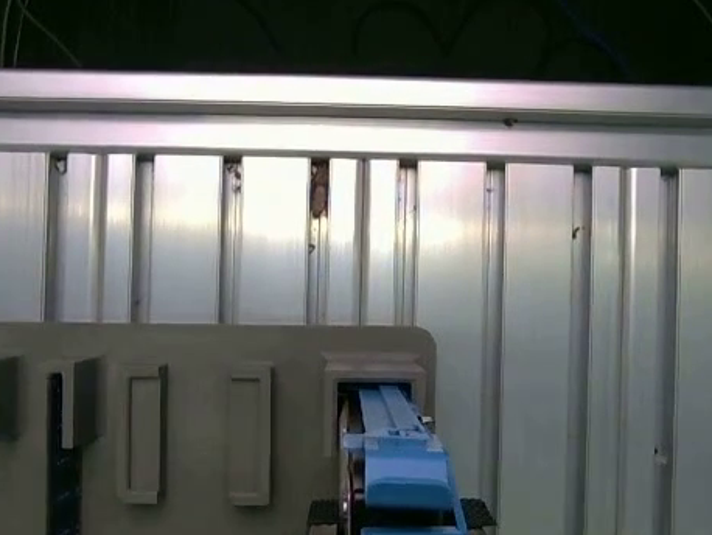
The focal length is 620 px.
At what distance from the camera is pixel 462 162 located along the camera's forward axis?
28.3 cm

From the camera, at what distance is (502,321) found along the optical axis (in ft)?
0.91

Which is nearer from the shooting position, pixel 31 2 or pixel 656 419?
pixel 656 419

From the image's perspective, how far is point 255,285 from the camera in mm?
278

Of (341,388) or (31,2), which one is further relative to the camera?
(31,2)

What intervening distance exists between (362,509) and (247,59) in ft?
3.63

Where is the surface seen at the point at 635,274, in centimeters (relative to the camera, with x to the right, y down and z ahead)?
(12.7, 0.3, 28.0)

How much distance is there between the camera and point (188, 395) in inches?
10.46

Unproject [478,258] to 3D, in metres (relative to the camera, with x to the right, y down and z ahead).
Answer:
(0.055, -0.004, 0.279)

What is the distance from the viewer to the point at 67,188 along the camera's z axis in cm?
28.3

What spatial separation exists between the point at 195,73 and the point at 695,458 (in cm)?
28.7

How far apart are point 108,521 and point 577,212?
252mm

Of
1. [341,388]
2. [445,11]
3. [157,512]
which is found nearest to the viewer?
[341,388]

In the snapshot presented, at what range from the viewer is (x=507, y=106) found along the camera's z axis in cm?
28.1

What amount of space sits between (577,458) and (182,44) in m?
1.07

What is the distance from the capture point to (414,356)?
26.6cm

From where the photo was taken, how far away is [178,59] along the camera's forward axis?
3.722 ft

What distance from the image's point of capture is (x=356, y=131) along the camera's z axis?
0.28 m

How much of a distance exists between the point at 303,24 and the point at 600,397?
101.1 cm

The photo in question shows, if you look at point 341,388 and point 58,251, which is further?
point 58,251

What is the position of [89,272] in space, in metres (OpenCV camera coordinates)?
(-0.121, 0.003, 0.279)

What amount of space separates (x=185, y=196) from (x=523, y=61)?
983 millimetres

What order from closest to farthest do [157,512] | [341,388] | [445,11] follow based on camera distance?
[341,388] → [157,512] → [445,11]
